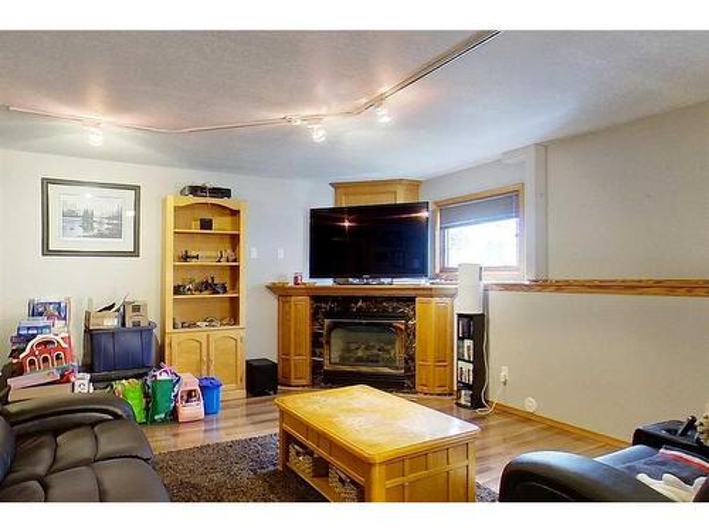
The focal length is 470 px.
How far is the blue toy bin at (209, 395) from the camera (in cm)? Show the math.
Endpoints: (209, 376), (216, 414)
Physical size ≈ 32.9 cm
Apparent size = √((216 − 209)² + (414 − 376)²) = 39 px
Distance = focal length × physical size / apparent size = 470 × 32.9 / 39 = 396.5 cm
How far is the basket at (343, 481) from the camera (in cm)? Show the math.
Endpoints: (328, 477), (362, 500)
Physical size ≈ 19.9 cm
Apparent size = √((362 − 328)² + (500 − 477)²) = 41 px
Distance = focal length × physical size / apparent size = 470 × 19.9 / 41 = 228.1 cm
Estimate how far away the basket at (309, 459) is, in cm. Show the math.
Endpoints: (287, 449), (326, 474)
Physical size ≈ 25.2 cm
Apparent size = √((326 − 287)² + (474 − 449)²) = 46 px
Distance = focal length × physical size / apparent size = 470 × 25.2 / 46 = 257.5 cm
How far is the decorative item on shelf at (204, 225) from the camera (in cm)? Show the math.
Endpoints: (191, 224), (214, 224)
Physical size ≈ 23.0 cm
Apparent size = 214 − 191 = 23 px
Distance = focal length × physical size / apparent size = 470 × 23.0 / 23 = 470.0 cm
